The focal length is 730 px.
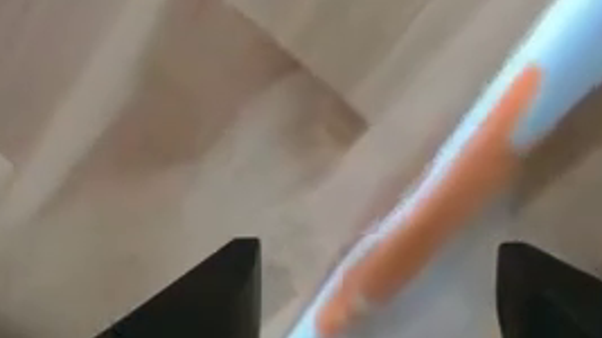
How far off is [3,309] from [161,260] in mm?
43

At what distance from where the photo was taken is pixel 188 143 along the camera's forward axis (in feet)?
0.42

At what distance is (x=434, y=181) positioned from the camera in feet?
0.36

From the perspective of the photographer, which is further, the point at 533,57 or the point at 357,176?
the point at 357,176

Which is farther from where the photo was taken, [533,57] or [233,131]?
[233,131]

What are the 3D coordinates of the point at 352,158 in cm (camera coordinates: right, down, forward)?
(0.8, -0.2, 11.9)

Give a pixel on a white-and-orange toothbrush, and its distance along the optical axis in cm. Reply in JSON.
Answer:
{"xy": [576, 89], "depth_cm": 10.0}

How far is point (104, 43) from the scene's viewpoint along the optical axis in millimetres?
124

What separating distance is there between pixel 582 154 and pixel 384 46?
0.03 m

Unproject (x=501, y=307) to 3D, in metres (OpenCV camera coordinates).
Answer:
(0.029, 0.020, 0.105)

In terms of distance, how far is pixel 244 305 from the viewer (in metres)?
0.09

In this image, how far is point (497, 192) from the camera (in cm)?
11.4

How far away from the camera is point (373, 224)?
4.81 inches

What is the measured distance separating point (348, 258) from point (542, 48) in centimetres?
4.8

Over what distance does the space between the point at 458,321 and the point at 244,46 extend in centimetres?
5.9

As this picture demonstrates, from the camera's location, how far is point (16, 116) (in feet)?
0.45

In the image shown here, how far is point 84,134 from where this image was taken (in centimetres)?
13.3
